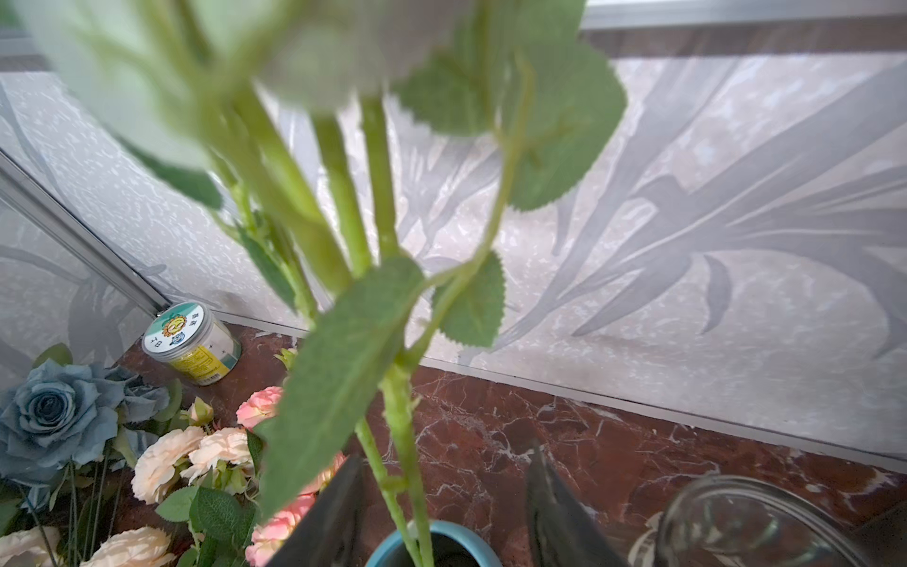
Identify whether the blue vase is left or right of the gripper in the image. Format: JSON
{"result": "left"}
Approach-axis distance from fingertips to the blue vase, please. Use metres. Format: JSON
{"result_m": 0.024}
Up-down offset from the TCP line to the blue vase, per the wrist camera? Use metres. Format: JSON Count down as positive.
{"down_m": 0.091}
